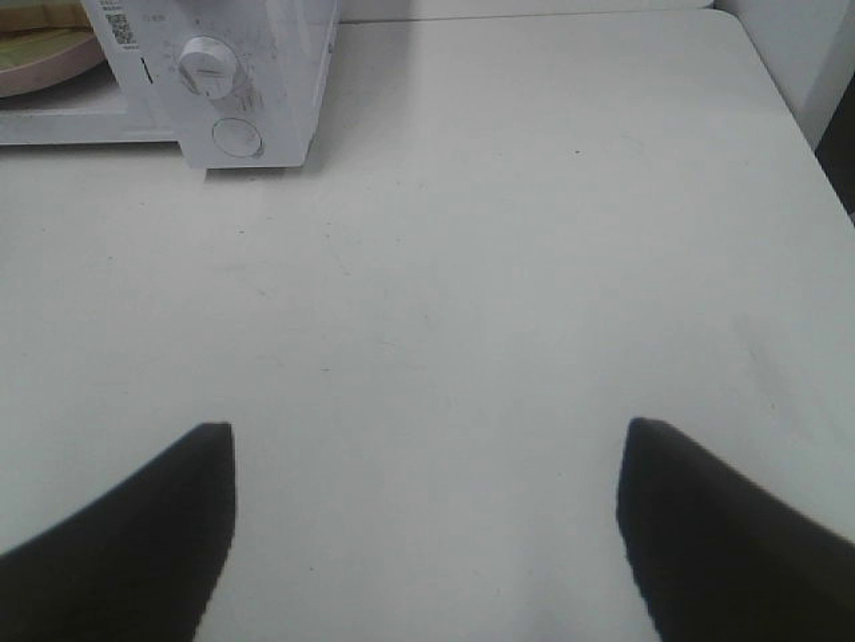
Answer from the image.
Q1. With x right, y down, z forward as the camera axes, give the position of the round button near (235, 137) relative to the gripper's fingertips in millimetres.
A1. (-144, -150, 383)

